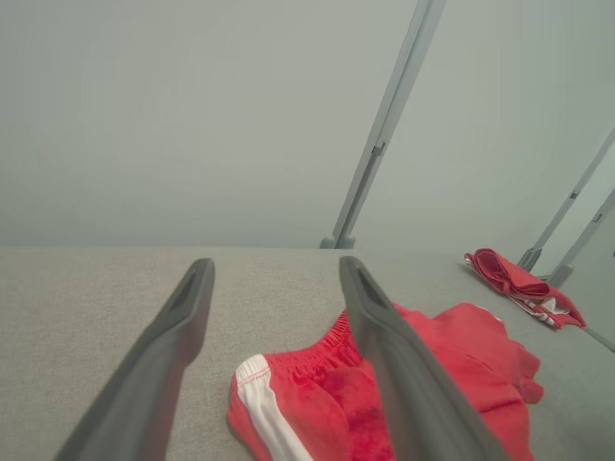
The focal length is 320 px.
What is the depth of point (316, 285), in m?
0.375
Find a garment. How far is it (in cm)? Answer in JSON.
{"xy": [546, 303], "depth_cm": 45.0}
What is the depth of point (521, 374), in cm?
28.7
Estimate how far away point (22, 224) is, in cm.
54.5
